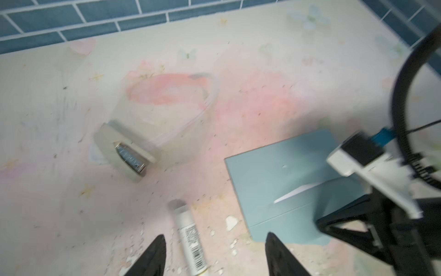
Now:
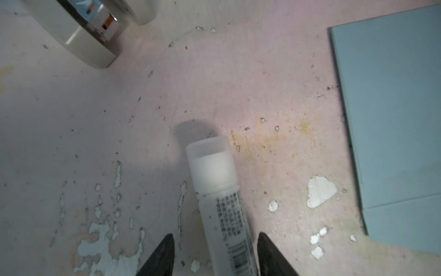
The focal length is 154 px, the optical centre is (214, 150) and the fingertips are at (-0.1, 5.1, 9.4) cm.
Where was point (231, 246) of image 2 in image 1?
[192, 248]
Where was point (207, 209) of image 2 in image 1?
[182, 234]
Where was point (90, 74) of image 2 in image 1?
[131, 185]
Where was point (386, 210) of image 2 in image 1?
[257, 226]
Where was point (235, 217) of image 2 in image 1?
[193, 235]
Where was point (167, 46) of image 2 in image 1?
[164, 171]
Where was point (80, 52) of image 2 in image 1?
[127, 177]
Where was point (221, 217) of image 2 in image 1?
[188, 236]
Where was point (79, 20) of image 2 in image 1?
[129, 166]
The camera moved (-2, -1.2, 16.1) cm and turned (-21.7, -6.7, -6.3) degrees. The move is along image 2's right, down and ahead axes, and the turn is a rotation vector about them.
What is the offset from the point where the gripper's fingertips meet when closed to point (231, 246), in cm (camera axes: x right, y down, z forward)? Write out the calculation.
Same point in image 1: (192, 248)
Lens distortion: small, but non-square pixels can throw off triangulation
Depth ≈ 7.8 cm
Right of the camera ≈ 0.9 cm
Down from the camera ≈ 4.5 cm
From the fingertips = (right, down, depth) - fingertips = (0.9, 4.5, 7.8) - (-0.1, 5.1, 9.4) = (1.0, -0.6, -1.6) cm
Between the fingers? maybe
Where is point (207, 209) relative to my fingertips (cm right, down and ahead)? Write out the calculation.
Same point in image 1: (182, 234)
Lens distortion: small, but non-square pixels can throw off triangulation
Depth ≈ 8.0 cm
Right of the camera ≈ -0.4 cm
Down from the camera ≈ 2.8 cm
From the fingertips = (right, down, depth) - fingertips = (-0.4, 2.8, 8.0) - (-0.1, 5.1, 9.4) = (-0.3, -2.3, -1.4) cm
Between the fingers? no
